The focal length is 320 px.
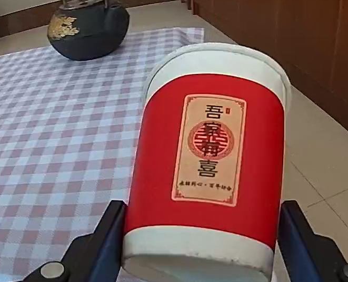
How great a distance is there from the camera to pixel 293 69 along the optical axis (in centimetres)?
123.6

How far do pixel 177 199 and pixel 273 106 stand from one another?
0.050m

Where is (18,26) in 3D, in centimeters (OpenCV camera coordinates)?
(-136.4, -96.0, 244.3)

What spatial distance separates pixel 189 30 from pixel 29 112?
0.356m

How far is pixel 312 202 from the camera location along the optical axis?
31.36 inches

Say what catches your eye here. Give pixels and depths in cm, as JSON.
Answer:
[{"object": "red paper cup", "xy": [206, 161], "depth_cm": 9.7}]

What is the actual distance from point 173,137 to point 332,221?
0.778 m

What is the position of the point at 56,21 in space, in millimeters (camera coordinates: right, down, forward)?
(-198, -193, 482)

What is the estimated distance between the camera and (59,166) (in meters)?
0.308

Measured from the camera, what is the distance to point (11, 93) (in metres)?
0.465

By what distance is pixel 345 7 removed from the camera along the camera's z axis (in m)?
0.839

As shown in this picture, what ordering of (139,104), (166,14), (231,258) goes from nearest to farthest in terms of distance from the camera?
1. (231,258)
2. (139,104)
3. (166,14)

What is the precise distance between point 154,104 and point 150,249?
0.052m

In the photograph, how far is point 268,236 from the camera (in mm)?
95

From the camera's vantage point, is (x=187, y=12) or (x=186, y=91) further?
(x=187, y=12)

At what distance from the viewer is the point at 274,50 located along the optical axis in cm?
134.5

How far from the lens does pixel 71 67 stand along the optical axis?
0.509 metres

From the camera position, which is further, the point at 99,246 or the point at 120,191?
the point at 120,191
